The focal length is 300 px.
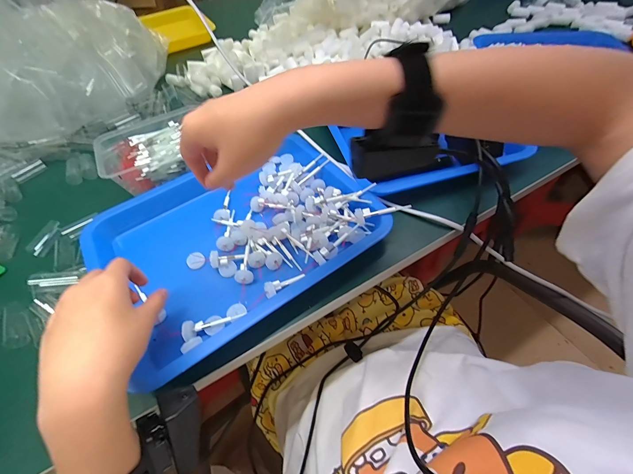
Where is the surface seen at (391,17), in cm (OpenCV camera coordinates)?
(17.2, -50.6, 68.8)

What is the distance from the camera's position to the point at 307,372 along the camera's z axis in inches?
19.29

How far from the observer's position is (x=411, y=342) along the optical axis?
46.0cm

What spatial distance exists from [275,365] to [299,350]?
48 mm

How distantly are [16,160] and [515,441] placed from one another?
2.525 ft

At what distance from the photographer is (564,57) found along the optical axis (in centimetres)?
20.7

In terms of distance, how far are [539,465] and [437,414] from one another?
172 millimetres

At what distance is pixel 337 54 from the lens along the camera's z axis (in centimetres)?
65.5

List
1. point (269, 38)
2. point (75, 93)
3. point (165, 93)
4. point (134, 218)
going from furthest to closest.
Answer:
point (269, 38), point (165, 93), point (75, 93), point (134, 218)

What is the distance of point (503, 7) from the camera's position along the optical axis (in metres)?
0.779

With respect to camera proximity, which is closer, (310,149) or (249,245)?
(249,245)

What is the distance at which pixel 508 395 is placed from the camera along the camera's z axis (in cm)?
32.4

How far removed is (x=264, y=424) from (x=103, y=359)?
41.8cm

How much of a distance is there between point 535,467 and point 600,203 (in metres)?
0.183

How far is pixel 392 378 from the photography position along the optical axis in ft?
1.346

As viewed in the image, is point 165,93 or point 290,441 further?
point 165,93

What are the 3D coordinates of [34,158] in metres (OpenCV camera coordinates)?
(-0.493, -0.138, 0.522)

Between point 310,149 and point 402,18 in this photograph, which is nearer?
point 310,149

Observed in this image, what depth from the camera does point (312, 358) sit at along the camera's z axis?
0.504 m

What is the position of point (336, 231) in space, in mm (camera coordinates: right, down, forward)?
(24, -7, 367)

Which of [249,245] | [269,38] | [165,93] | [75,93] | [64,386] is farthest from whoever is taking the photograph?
[269,38]

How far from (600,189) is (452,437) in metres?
0.281

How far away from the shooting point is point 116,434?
0.629 ft
